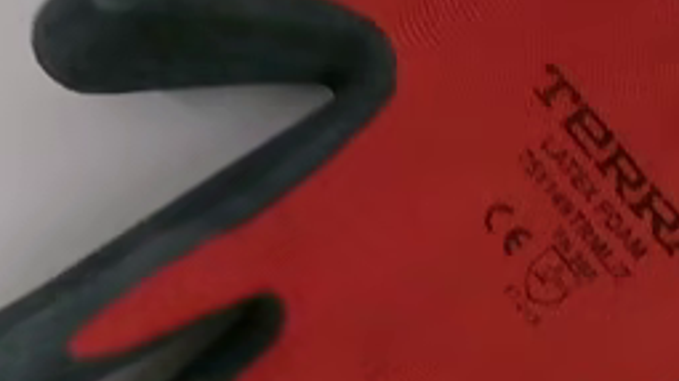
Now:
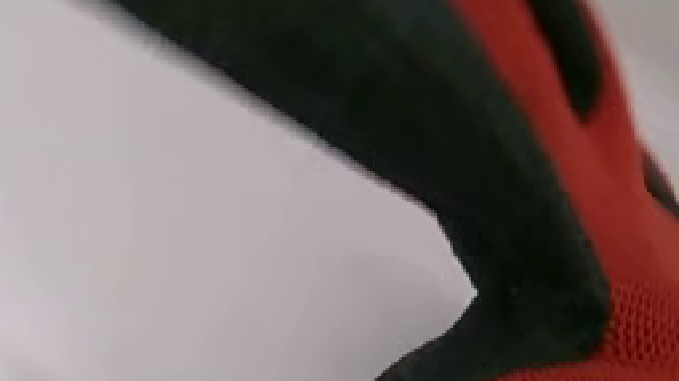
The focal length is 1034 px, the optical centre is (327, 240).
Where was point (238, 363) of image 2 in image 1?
out of view
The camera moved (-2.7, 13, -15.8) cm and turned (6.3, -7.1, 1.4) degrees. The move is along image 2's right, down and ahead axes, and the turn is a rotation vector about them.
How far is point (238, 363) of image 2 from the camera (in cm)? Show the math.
Match in image 1: out of view, so can't triangulate
Depth ≈ 36.2 cm
